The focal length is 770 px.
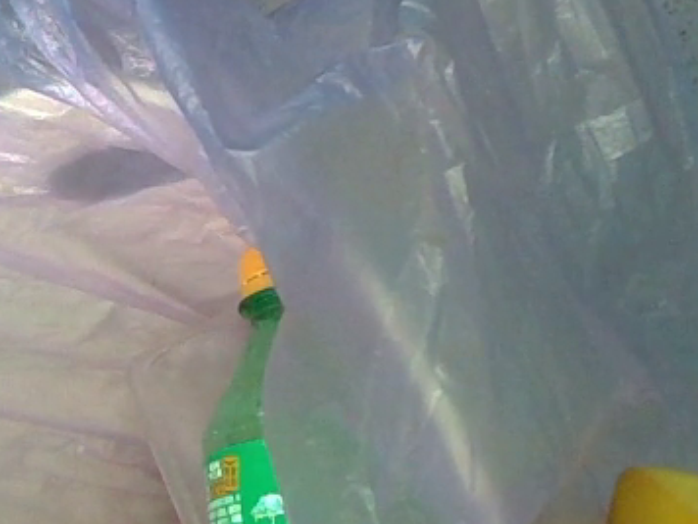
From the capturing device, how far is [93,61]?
0.128 m

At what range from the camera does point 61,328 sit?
23.0cm

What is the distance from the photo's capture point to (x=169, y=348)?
0.261 meters

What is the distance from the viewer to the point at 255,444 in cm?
19.6

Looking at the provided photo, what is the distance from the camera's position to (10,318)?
0.215 metres

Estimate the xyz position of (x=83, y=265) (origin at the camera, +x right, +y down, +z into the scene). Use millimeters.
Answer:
(-76, 1, 214)

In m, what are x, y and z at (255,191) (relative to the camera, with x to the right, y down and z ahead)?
(-0.014, -0.010, 0.112)

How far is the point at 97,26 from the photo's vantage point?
127mm

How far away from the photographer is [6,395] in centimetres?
23.4

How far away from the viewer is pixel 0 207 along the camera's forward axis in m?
0.174

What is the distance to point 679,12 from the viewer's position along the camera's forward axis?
15.32 inches
